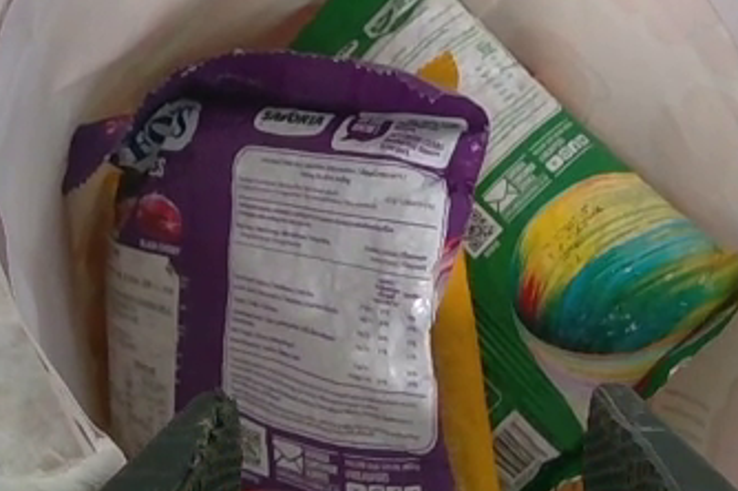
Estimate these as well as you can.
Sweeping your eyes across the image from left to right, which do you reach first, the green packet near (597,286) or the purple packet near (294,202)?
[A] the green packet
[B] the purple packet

B

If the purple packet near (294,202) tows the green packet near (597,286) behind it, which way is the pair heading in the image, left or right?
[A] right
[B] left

B

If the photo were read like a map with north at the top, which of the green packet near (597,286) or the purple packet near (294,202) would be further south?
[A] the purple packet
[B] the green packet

B

